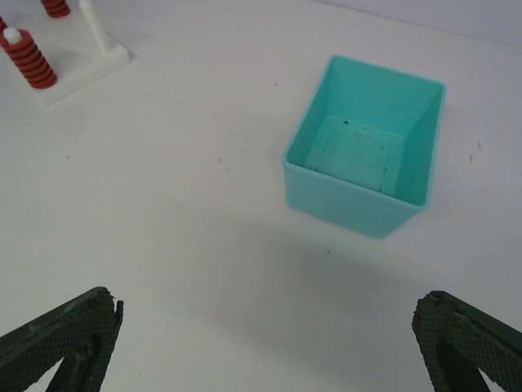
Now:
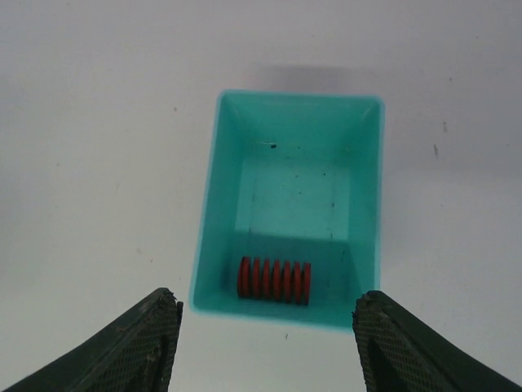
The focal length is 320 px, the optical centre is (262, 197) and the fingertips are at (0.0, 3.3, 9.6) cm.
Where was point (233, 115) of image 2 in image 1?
[331, 82]
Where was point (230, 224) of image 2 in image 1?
[302, 160]
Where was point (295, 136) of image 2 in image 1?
[366, 115]
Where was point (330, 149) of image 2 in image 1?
[389, 135]
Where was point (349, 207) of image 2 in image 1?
[398, 173]
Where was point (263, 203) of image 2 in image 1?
[330, 154]
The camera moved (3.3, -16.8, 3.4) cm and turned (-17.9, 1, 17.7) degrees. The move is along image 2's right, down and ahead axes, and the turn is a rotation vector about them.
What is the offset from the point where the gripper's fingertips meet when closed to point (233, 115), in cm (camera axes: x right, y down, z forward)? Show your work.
Same point in image 1: (331, 82)
Lens distortion: small
With the camera's turn undone = (331, 82) rotated by (17.9, -1, -17.7) degrees = (275, -67)
Parallax in y = -67 - 115 = -182 px
Pixels from centre = -67 - 197 = -264 px
Depth = (focal length * move down - pixels from centre * move ahead) / parallax = (320 * (-16.8) - (-264) * 3.4) / (-182) = (-5376 - (-897.6)) / (-182) = -4478.4 / (-182) = 24.6 cm
Right of the camera = (x - centre x) * depth / focal length = (233 - 262) * 24.6 / 320 = -2.2 cm
Down from the camera = (y - centre y) * depth / focal length = (115 - 197) * 24.6 / 320 = -6.3 cm
From the fingertips = (right, down, depth) - fingertips = (-2.2, -6.3, 24.6) - (0.0, 3.3, 9.6) = (-2.2, -9.6, 15.0) cm
Would the fingertips close on that exact spot? no
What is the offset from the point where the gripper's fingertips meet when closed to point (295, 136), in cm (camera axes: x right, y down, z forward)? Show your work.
Same point in image 1: (366, 115)
Lens distortion: small
With the camera's turn undone = (366, 115) rotated by (17.9, -1, -17.7) degrees = (325, -36)
Parallax in y = -36 - 136 = -172 px
Pixels from centre = -36 - 197 = -233 px
Depth = (focal length * move down - pixels from centre * move ahead) / parallax = (320 * (-16.8) - (-233) * 3.4) / (-172) = (-5376 - (-792.2)) / (-172) = -4583.8 / (-172) = 26.7 cm
Right of the camera = (x - centre x) * depth / focal length = (295 - 262) * 26.7 / 320 = 2.8 cm
Down from the camera = (y - centre y) * depth / focal length = (136 - 197) * 26.7 / 320 = -5.1 cm
From the fingertips = (right, down, depth) - fingertips = (2.8, -5.1, 26.7) - (0.0, 3.3, 9.6) = (2.8, -8.4, 17.1) cm
Would the fingertips close on that exact spot? no
